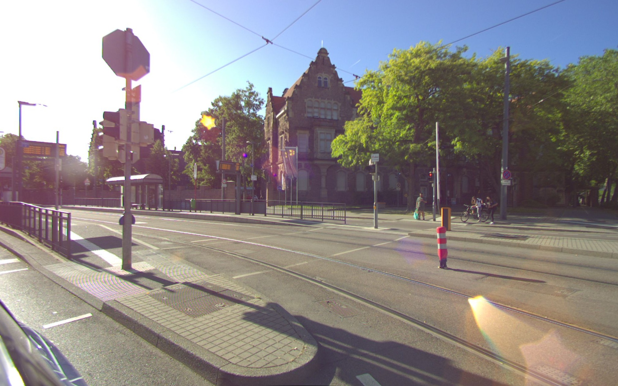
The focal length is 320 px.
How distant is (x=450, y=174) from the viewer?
4238cm

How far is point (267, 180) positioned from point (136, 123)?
43322 mm

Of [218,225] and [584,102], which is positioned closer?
[218,225]

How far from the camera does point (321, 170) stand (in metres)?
42.4

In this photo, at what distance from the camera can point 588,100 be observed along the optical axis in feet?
102

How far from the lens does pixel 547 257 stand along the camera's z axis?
7.38 meters

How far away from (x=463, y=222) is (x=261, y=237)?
12711 millimetres

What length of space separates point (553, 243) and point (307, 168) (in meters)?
34.4

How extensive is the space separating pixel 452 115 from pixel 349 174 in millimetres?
22357

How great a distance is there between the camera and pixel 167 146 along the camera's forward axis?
5307 cm

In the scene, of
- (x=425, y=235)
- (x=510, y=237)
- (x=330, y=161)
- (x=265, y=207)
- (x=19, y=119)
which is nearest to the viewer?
(x=510, y=237)

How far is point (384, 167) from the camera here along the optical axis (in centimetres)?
4670

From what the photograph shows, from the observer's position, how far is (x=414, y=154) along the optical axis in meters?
24.2

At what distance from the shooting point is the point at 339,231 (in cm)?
1272

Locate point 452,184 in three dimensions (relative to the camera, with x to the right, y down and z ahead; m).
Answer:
(23.35, -1.11, 50.73)

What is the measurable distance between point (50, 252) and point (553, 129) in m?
31.4

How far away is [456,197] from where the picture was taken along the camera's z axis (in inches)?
1983

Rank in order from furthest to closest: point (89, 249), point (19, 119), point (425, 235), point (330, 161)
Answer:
point (330, 161) → point (19, 119) → point (425, 235) → point (89, 249)

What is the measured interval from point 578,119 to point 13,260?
35.8 m

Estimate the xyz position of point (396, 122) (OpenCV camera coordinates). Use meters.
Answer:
(7.68, -5.62, 26.73)

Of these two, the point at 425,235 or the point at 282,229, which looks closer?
the point at 425,235

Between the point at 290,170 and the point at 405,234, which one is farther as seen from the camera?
the point at 290,170

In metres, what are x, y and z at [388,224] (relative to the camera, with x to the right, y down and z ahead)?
(4.27, 1.57, 16.19)
